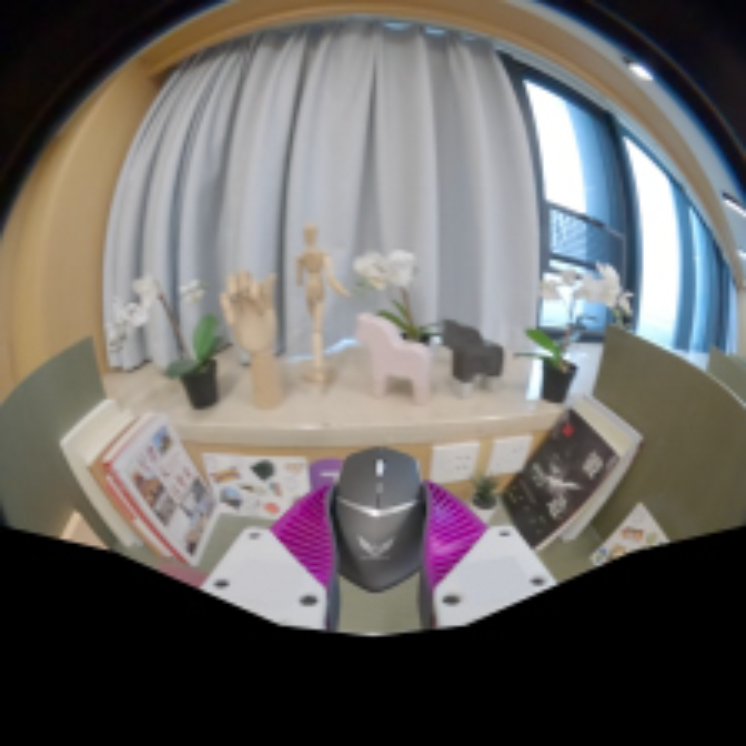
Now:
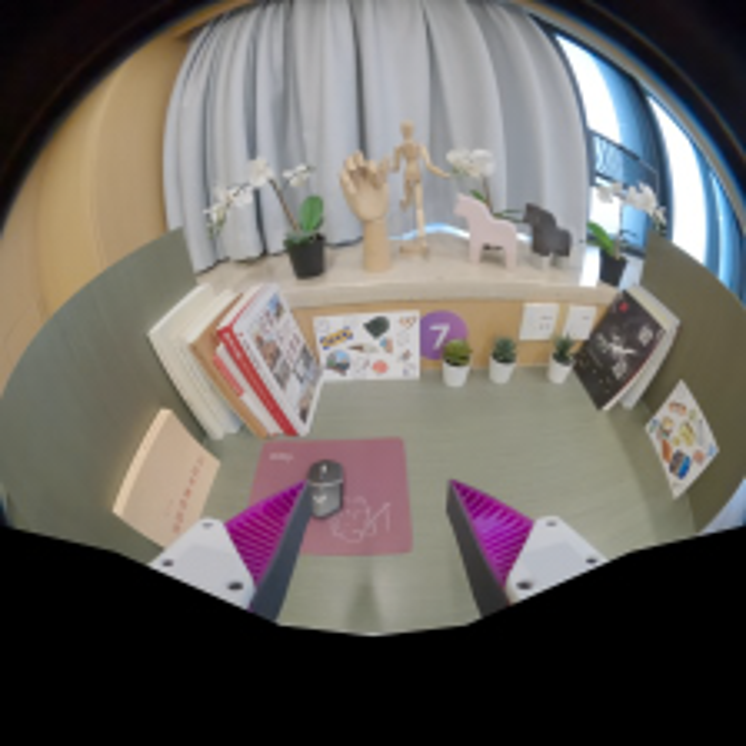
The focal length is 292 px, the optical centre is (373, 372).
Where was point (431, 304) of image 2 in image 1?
[318, 451]
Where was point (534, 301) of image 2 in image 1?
[446, 442]
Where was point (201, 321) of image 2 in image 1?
[98, 443]
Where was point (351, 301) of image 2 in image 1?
[234, 442]
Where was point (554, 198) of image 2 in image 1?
[495, 295]
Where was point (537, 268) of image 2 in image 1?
[458, 396]
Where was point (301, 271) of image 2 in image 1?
[194, 399]
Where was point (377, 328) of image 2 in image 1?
[264, 471]
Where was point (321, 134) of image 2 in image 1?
[238, 236]
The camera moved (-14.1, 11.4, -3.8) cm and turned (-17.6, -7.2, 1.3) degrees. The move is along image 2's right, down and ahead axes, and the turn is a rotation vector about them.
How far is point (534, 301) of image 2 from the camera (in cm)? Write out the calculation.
Match in image 1: (446, 442)
Lens distortion: too large to triangulate
Depth ≈ 52.6 cm
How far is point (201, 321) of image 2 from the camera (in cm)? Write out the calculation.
Match in image 1: (98, 443)
Lens distortion: too large to triangulate
Depth ≈ 43.7 cm
